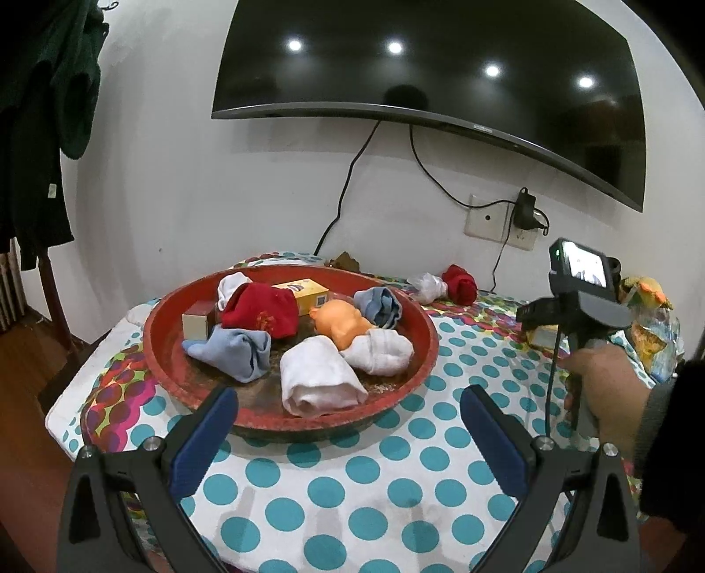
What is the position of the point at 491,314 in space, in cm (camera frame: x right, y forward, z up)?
(25.7, 43.8, -1.7)

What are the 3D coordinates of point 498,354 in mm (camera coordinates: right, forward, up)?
(203, 322, -68)

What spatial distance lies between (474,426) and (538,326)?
290 mm

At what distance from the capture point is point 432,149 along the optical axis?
1.442 ft

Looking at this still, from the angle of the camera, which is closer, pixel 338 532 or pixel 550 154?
pixel 338 532

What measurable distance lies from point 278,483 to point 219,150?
0.619 m

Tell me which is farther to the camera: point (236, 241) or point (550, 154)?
point (236, 241)

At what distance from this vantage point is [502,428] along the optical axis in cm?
7.4

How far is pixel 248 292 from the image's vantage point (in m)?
0.250

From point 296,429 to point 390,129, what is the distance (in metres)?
0.511

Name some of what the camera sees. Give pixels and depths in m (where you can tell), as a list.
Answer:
- orange toy [342,322]: 0.277 m
- yellow box [306,293]: 0.356 m
- small brown box [196,320]: 0.253 m
- TV [441,66]
- red round tray [423,353]

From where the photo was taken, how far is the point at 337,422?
0.532ft

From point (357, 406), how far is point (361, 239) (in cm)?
39.0

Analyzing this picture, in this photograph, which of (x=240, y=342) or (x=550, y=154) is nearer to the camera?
(x=240, y=342)

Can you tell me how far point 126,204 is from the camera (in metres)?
0.556

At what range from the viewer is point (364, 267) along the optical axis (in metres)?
0.560

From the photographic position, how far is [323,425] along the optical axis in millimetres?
159

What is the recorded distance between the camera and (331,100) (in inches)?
13.44
